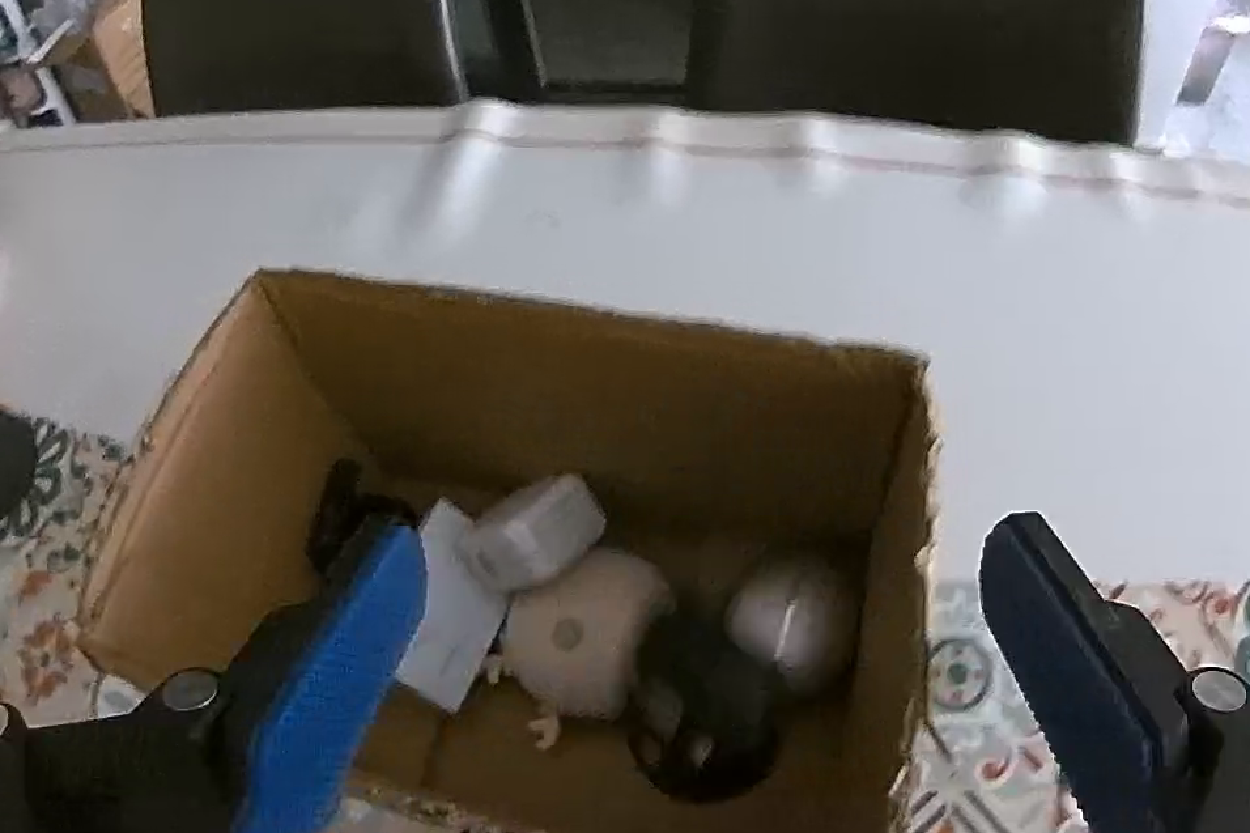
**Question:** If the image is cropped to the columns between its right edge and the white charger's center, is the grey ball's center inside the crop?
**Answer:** yes

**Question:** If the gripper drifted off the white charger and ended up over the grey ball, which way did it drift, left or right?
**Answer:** right

